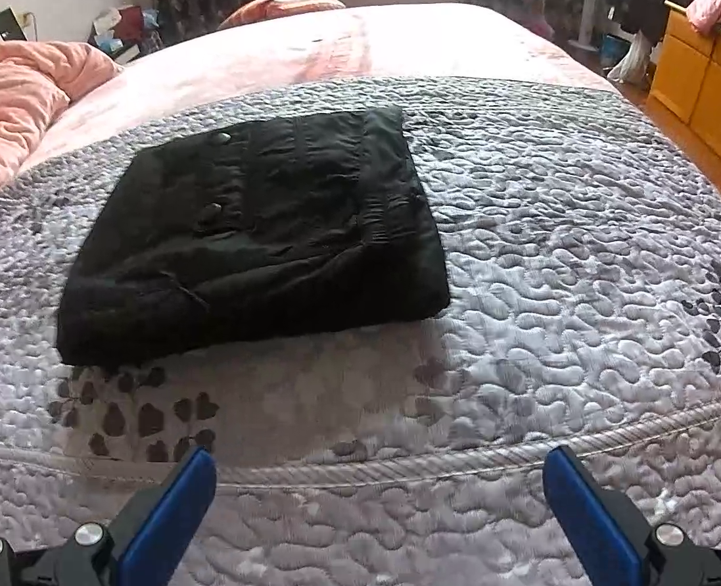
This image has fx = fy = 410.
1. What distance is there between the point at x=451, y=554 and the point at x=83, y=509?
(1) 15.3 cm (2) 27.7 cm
(2)
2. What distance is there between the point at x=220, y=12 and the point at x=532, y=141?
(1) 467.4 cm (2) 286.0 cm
(2)
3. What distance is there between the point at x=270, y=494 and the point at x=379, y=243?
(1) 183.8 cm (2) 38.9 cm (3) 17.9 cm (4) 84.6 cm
(3)
